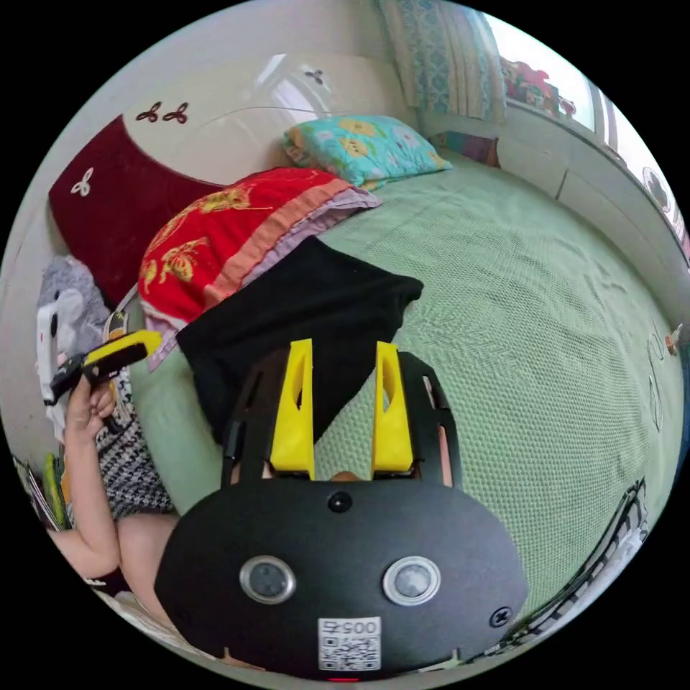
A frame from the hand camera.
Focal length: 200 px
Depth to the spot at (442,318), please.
Approximately 22.5cm.
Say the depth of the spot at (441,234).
Roughly 31.4cm.
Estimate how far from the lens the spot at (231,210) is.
That's 28.8cm.
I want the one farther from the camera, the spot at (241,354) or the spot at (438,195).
The spot at (438,195), it's more distant.
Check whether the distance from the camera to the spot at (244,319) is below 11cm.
Nope
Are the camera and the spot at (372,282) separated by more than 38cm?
Nope
